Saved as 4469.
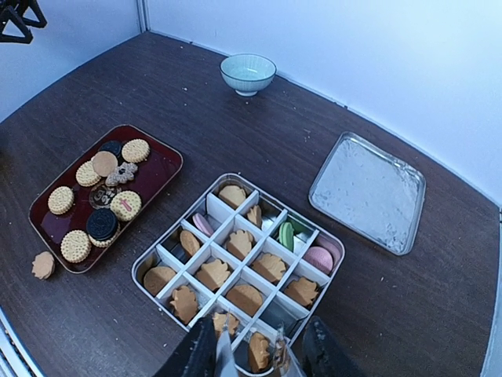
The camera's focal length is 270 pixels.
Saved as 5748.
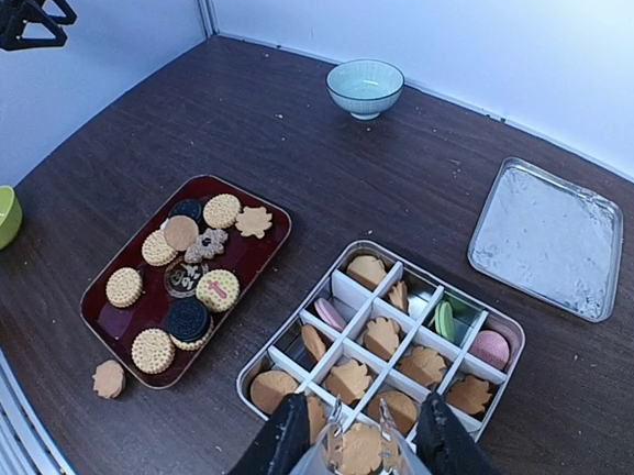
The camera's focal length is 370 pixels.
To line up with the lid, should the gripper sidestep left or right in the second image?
right

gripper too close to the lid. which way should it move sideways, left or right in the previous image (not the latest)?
left

